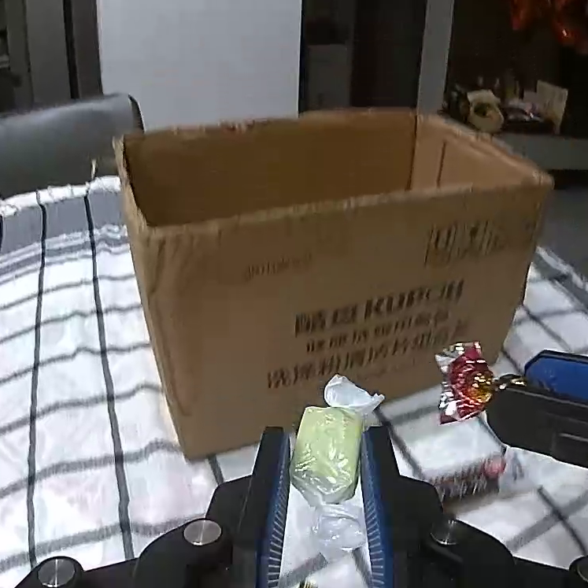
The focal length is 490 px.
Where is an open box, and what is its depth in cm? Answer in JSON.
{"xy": [330, 257], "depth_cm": 21.9}
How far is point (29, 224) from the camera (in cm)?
51.1
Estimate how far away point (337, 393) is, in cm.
15.9
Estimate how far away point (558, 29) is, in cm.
202.5
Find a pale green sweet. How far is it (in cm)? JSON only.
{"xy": [327, 467], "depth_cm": 12.7}
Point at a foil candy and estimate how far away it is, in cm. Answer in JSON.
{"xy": [462, 380], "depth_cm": 14.2}
